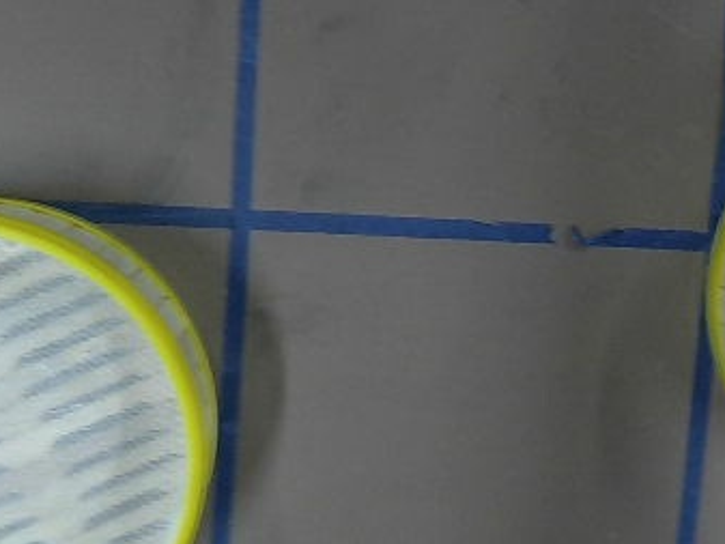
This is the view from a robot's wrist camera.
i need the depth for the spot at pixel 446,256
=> 0.495 meters.
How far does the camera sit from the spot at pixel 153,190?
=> 0.482 meters.
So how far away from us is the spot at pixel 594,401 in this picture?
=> 0.510 meters.
